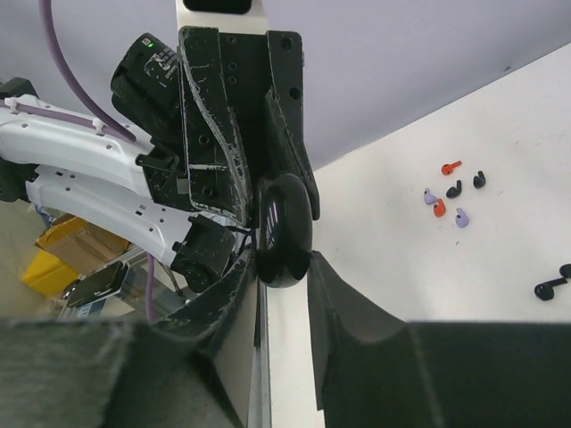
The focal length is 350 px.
Measured sideways from the fingers, the position of the earbud seen at (431, 200) is 7.9 in to the right.
The earbud seen at (431, 200) appears at a camera distance of 19.0 in.
